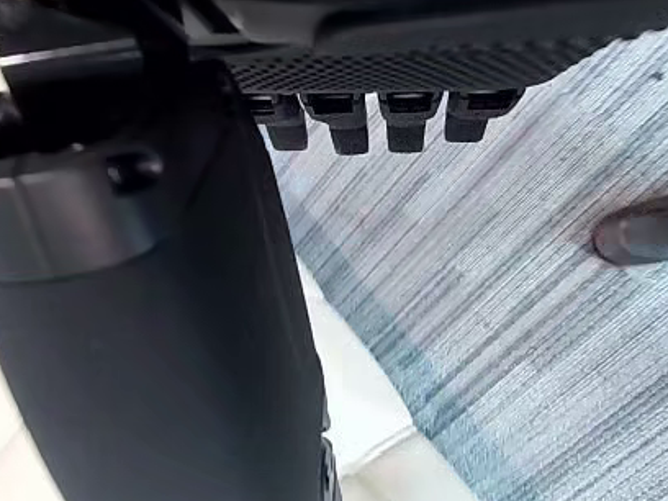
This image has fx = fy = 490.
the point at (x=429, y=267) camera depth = 26 inches
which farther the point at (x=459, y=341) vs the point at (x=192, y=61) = the point at (x=459, y=341)
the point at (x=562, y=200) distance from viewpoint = 23 inches
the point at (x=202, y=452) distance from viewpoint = 2 inches
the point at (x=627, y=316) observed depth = 22 inches
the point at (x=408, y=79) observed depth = 3 inches
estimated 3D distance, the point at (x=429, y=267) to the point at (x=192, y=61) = 25 inches
